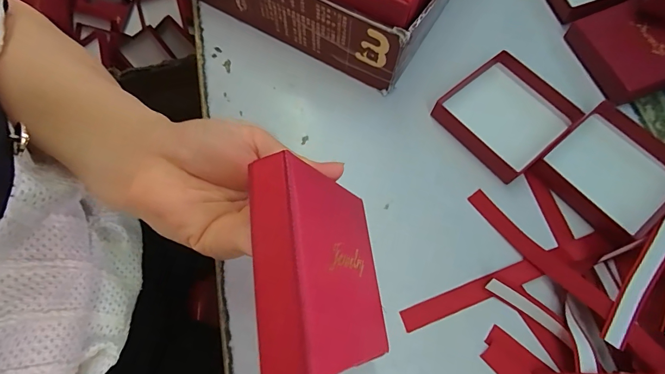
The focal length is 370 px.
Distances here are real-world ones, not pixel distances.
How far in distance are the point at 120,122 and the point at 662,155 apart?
40.3 centimetres

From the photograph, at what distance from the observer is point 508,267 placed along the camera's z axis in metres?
0.283

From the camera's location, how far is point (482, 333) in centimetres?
26.6

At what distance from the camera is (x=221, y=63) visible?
348 mm

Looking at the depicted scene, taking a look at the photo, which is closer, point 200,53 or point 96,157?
point 96,157

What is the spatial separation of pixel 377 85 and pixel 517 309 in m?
0.214

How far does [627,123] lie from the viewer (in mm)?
314

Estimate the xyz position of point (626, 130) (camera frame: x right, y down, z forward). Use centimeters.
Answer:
(25.2, -4.9, 31.6)

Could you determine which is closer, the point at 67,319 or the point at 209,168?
the point at 209,168

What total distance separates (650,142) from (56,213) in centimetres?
45.8

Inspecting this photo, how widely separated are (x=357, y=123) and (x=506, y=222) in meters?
0.150

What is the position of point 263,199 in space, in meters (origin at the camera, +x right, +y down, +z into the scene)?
(-0.028, 0.005, 0.151)

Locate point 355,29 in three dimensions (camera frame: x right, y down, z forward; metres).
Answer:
(0.018, -0.125, 0.292)

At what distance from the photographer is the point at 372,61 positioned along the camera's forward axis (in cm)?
31.2

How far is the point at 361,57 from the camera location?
0.315 metres

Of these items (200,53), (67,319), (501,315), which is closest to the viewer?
(67,319)

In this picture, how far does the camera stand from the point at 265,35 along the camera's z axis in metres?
0.364

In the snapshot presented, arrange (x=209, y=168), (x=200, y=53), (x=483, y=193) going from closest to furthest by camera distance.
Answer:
(x=209, y=168), (x=483, y=193), (x=200, y=53)

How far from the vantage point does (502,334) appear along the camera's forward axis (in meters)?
0.265

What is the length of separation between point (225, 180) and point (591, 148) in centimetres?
33.0

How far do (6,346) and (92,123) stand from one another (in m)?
0.127

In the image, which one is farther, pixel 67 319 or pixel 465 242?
pixel 465 242

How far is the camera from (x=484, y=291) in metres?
0.276
